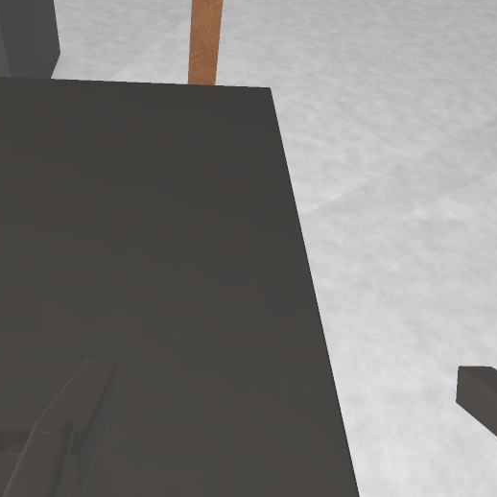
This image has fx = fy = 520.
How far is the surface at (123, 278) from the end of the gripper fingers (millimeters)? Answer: around 294 millimeters
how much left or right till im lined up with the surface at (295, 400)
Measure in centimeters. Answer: right by 4.3 centimeters
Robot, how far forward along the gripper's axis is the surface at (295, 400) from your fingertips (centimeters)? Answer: around 20.8 centimeters
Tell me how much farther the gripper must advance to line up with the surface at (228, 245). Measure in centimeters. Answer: around 31.8 centimeters
